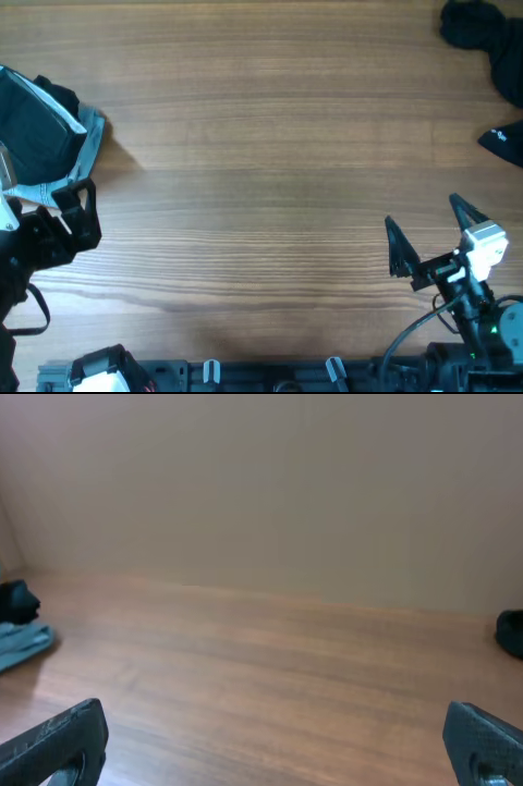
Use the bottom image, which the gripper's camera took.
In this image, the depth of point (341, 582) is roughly 653 millimeters.
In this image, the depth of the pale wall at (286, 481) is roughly 611 millimeters.
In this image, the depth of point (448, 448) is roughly 491 millimeters.
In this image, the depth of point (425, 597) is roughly 600 millimeters.
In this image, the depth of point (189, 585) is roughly 797 millimeters.
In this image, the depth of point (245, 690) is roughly 472 millimeters.
